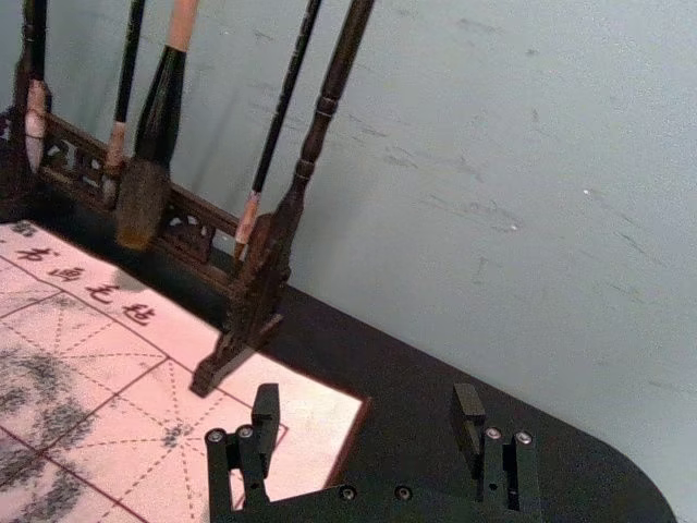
Q: Which of the spot at pixel <166, 85> and the spot at pixel <489, 459> is at the front, depth-wise?
A: The spot at pixel <489, 459>.
Q: For this photo, is the spot at pixel <384, 439> or the spot at pixel <39, 425> closer to the camera?
A: The spot at pixel <39, 425>.
Q: Which is further into the scene, the spot at pixel <562, 168> or the spot at pixel <164, 100>?
A: The spot at pixel <562, 168>.
Q: What's the 3D distance the spot at pixel <39, 425> to the spot at pixel <384, 439>? In millimeters, please. Roughly is fine. Spell it out.
A: Two hundred eighteen millimetres.
Q: how far away is the spot at pixel <43, 60> from the camera in this shot
In millimeters, please. Roughly is fine. Spell it out.
A: Three hundred nineteen millimetres.
